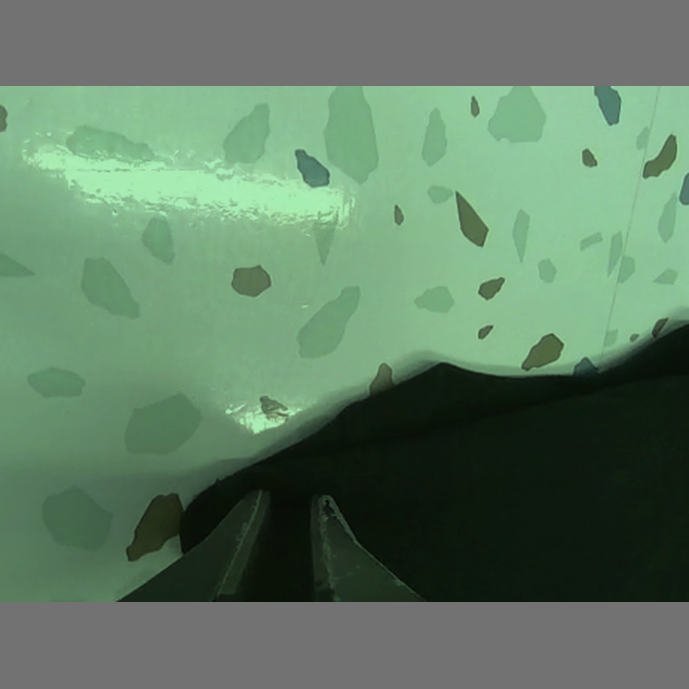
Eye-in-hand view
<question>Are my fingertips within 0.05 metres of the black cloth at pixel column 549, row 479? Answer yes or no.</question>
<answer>no</answer>
